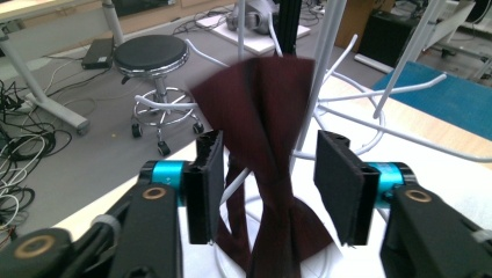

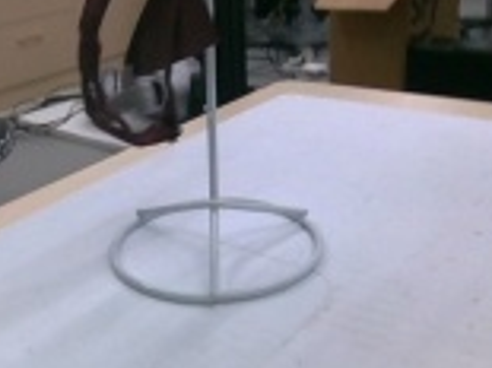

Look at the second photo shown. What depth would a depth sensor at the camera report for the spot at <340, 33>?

2.54 m

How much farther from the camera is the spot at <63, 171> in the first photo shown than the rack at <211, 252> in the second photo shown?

0.74 m

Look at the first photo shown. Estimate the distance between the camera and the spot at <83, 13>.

1.43 m

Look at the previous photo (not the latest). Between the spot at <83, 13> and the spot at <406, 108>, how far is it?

1.69 m

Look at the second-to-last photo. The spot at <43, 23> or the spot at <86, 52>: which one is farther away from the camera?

the spot at <86, 52>

